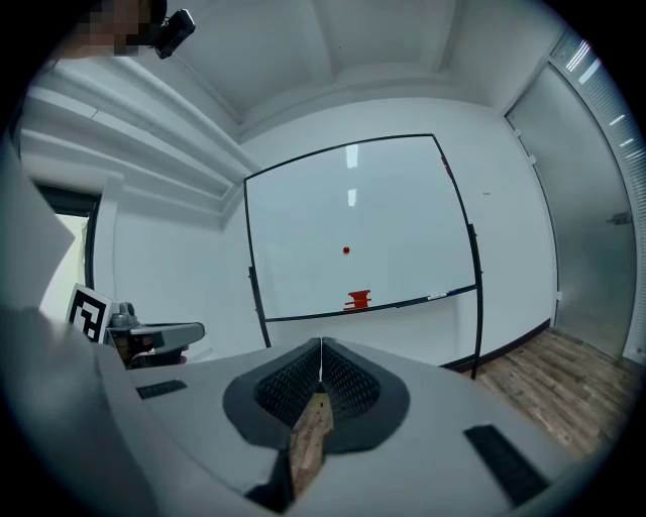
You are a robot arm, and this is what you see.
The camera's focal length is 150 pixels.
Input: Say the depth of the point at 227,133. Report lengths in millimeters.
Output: 1215 millimeters from the camera.
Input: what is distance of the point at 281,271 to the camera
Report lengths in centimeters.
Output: About 79.6 centimeters.
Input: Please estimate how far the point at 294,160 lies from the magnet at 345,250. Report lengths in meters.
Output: approx 0.615 meters
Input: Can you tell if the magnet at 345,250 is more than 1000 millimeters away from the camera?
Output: No
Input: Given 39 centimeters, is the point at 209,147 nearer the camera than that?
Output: No
